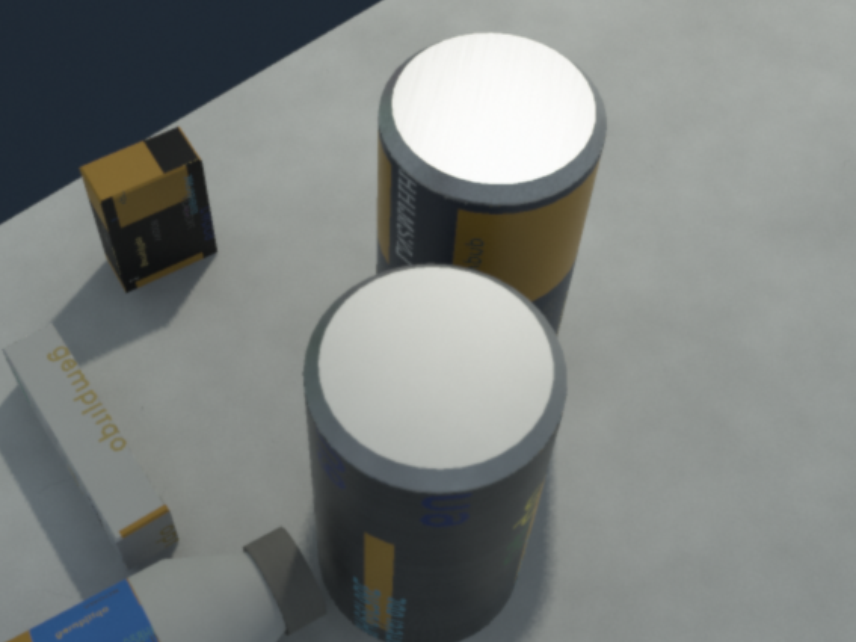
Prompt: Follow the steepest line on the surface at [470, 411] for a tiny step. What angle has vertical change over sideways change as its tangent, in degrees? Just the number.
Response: 0

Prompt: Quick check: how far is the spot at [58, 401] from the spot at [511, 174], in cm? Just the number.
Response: 17.4

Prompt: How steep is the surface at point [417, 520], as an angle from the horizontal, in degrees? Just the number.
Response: 90

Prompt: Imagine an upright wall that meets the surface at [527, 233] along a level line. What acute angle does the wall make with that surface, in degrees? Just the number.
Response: 0

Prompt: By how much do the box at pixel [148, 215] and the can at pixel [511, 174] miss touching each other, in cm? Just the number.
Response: 6.8

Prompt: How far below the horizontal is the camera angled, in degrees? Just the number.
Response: 57

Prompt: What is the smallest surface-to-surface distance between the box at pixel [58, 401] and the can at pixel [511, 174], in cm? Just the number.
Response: 9.4

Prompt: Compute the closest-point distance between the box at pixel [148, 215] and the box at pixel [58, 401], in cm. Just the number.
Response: 3.4

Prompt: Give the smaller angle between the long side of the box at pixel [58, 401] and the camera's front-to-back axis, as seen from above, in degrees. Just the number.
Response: 39

